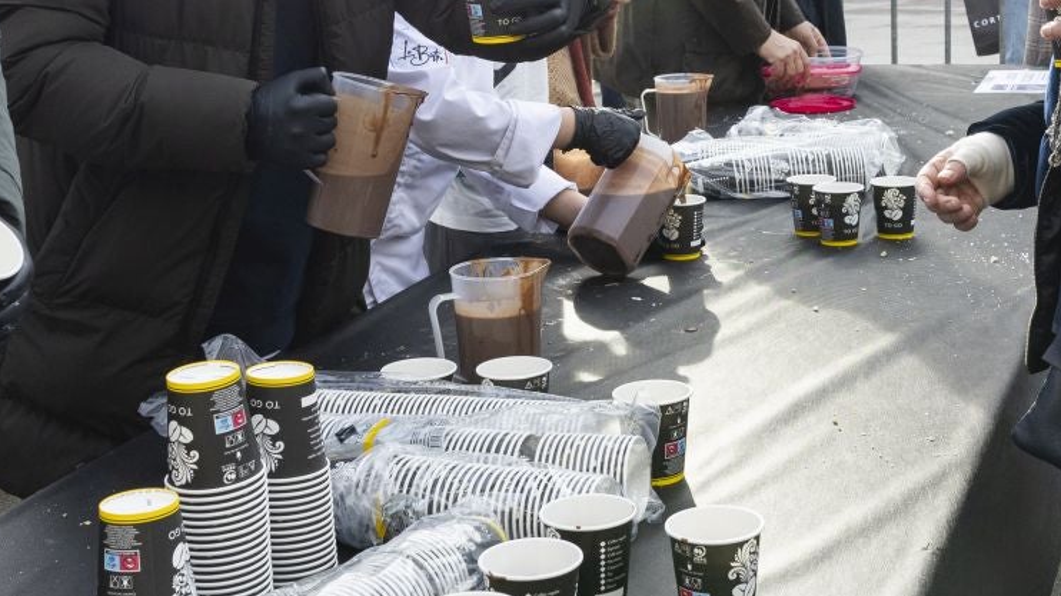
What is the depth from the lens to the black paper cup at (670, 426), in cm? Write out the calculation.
Edges: (656, 379), (656, 487)
Real size parallel to the image plane ~ 14.7 cm
Size in pixels = 487 - 379 = 108 px
Focal length ~ 1590 px
Distance = focal length * real size / size in pixels = 1590 * 14.7 / 108 = 216.4 cm
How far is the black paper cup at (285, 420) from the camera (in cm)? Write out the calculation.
Edges: (277, 360), (294, 477)
Real size parallel to the image plane ~ 13.0 cm
Size in pixels = sqrt((294 - 277)**2 + (477 - 360)**2) = 118 px
Distance = focal length * real size / size in pixels = 1590 * 13.0 / 118 = 175.2 cm
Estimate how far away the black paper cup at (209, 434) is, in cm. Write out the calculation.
Edges: (214, 360), (214, 489)
Real size parallel to the image plane ~ 13.0 cm
Size in pixels = 489 - 360 = 129 px
Distance = focal length * real size / size in pixels = 1590 * 13.0 / 129 = 160.2 cm
